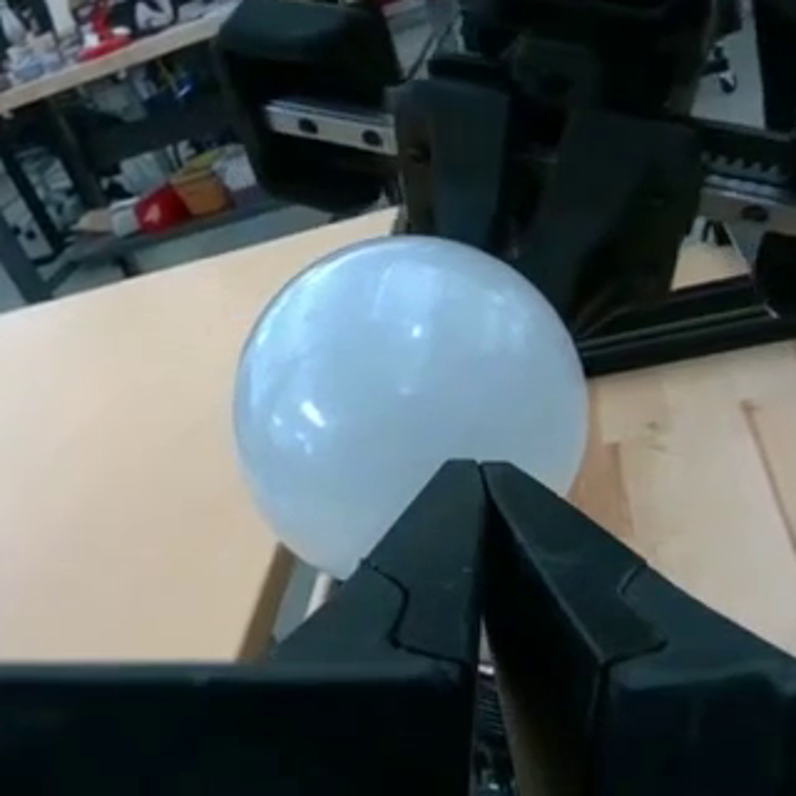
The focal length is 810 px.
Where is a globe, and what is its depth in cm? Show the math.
Pixel: (399, 399)
Endpoints: (238, 455), (565, 326)
Size in the image = √((565 - 238)² + (455 - 326)²) = 352 px
Actual size ≈ 5.9 cm
Distance from the camera = focal length × actual size / size in the image = 810 × 5.9 / 352 = 13.6 cm
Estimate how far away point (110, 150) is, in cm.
282.8
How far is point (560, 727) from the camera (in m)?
0.069
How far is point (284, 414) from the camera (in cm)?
13.1
